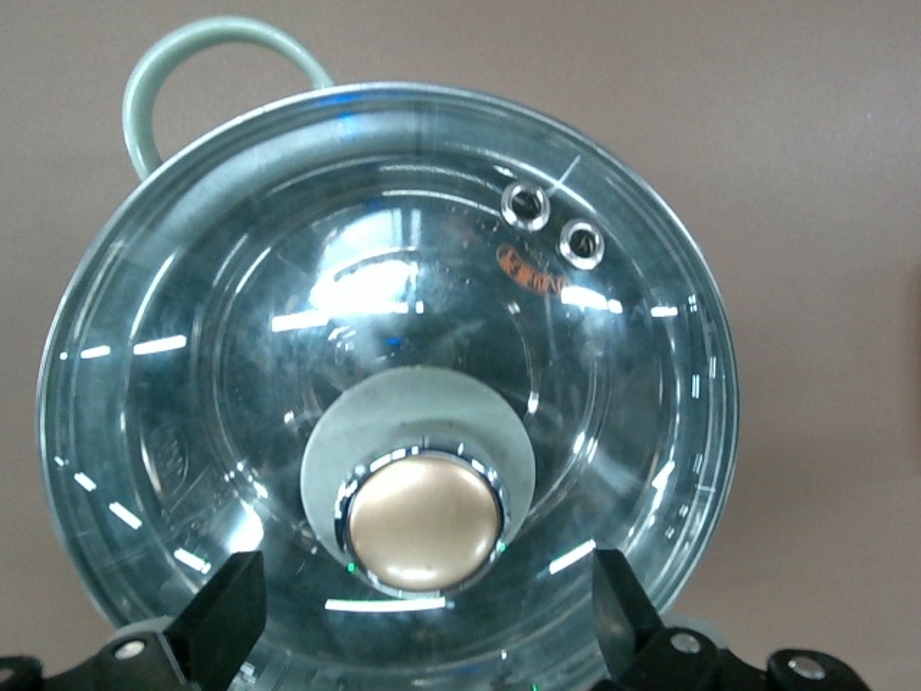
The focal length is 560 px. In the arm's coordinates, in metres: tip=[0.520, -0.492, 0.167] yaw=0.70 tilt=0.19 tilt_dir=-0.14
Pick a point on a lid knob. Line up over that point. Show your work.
Lid knob: pixel (420, 520)
Going straight down, the gripper lands at: (429, 562)
Error right in the picture ≈ -0.002 m
Error up in the picture ≈ 0.020 m
Picture right, in the arm's axes = (cos(yaw), sin(yaw)) = (cos(0.70), sin(0.70)) = (0.765, 0.644)
Picture up, in the arm's axes = (-sin(yaw), cos(yaw)) = (-0.644, 0.765)
Move = error right × picture right + error up × picture up = -0.002 × (0.765, 0.644) + 0.020 × (-0.644, 0.765) = (-0.014, 0.014) m
Goal = tip + move = (0.520, -0.492) + (-0.014, 0.014) = (0.506, -0.478) m
Length of the move = √((-0.014)² + 0.014²) = 0.01980 m
Lined up before the move (within 0.02 m)? 0.01980 < 0.02, so yes
